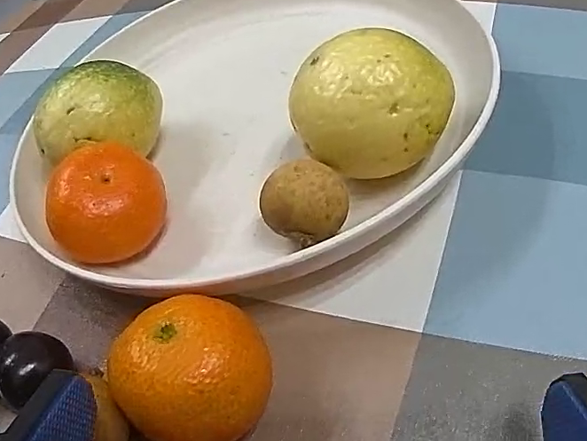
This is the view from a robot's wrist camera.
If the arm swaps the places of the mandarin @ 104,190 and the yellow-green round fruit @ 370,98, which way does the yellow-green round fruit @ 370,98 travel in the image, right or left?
Left
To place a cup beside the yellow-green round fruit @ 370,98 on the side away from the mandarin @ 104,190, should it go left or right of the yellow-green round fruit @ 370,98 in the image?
Right
